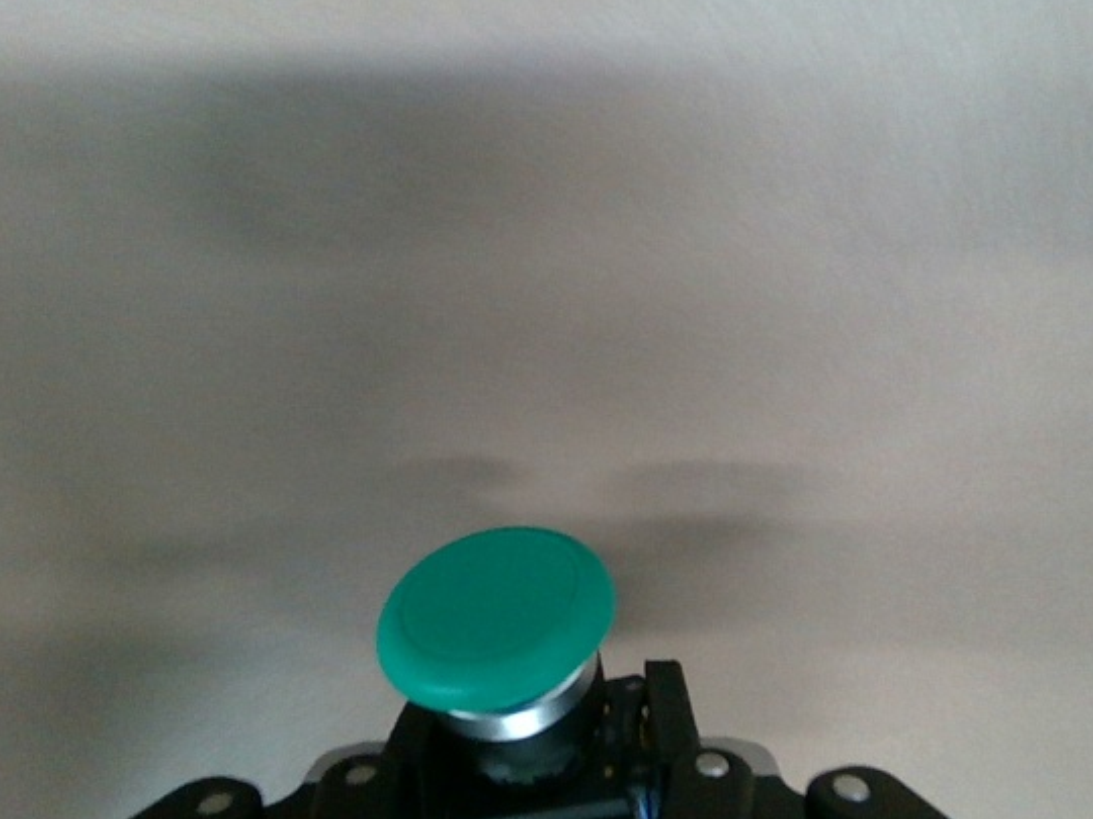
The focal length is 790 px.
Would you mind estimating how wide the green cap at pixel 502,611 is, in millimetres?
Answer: 38mm
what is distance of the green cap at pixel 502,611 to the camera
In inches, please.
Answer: 4.9in
